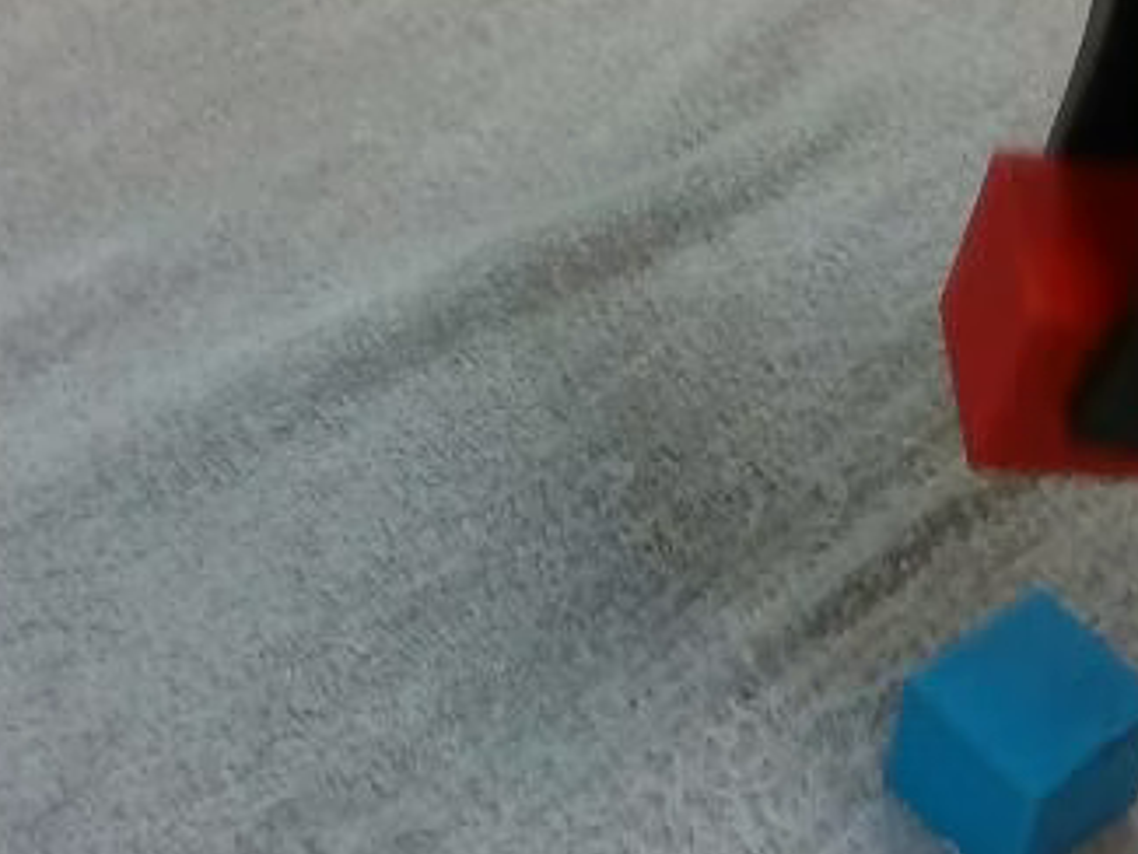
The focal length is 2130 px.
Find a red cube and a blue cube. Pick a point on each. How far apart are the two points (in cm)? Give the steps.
Red cube: at (1055, 323), depth ~ 35.7 cm
Blue cube: at (1027, 740), depth ~ 44.6 cm
Gap across the image ~ 7.8 cm
Depth gap = 44.6 - 35.7 = 8.9 cm
Total distance = sqrt(gap across the image**2 + depth gap**2) = sqrt(7.8**2 + 8.9**2) = 11.8 cm
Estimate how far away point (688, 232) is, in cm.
59.4
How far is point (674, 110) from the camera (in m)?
0.625
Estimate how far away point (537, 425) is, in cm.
54.4
